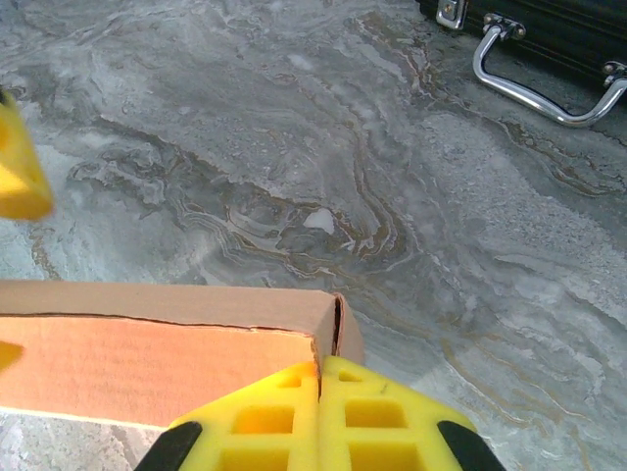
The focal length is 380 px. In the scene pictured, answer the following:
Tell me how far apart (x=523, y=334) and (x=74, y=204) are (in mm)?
324

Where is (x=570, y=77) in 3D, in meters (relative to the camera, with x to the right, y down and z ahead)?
(0.187, -0.116, 0.277)

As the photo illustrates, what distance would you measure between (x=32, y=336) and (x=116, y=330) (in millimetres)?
26

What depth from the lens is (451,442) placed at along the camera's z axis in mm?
58

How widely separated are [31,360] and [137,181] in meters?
0.218

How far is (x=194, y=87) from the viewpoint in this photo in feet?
1.168

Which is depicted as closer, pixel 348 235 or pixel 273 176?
pixel 348 235

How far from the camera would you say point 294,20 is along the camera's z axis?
391mm

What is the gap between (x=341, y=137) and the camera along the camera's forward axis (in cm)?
29.2

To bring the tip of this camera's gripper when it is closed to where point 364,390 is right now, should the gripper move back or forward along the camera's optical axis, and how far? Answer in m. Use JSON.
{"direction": "back", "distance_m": 0.018}

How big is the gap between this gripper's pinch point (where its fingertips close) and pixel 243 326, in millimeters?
23

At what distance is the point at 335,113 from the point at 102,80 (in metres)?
0.253

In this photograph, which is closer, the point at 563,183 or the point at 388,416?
the point at 388,416

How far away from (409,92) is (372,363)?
0.215 meters

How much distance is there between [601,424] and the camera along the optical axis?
172mm

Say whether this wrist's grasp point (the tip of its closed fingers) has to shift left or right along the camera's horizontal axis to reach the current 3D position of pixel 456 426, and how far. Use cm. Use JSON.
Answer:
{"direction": "right", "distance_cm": 2.2}

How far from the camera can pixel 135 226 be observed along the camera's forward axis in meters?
0.278

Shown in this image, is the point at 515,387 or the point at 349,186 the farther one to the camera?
the point at 349,186

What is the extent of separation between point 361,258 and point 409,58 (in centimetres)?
20.0

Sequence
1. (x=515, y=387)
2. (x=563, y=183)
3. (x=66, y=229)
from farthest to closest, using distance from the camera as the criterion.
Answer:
(x=66, y=229)
(x=563, y=183)
(x=515, y=387)

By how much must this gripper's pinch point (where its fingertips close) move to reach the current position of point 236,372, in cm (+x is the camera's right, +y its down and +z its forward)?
(-2.1, -0.1, 0.4)

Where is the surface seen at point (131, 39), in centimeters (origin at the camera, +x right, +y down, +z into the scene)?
(-20.4, -21.8, 42.2)

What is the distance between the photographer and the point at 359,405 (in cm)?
7.2

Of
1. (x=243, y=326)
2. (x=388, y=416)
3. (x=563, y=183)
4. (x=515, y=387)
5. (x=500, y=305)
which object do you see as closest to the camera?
(x=388, y=416)

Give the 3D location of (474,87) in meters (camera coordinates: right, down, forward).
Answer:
(0.126, -0.116, 0.299)

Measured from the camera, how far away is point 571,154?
0.826 feet

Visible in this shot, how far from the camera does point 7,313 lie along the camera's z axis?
0.109 metres
